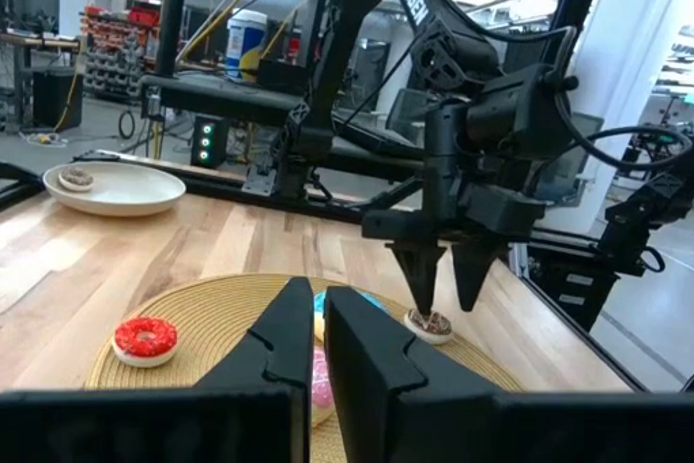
The red donut at column 144, row 339 lies at a distance from the white plate at column 135, row 191 of about 391 mm.
To grasp the red donut at column 144, row 339, the gripper must open about 45 mm.
When the white plate at column 135, row 191 and the red donut at column 144, row 339 are compared by distance to the camera, the closer is the red donut.
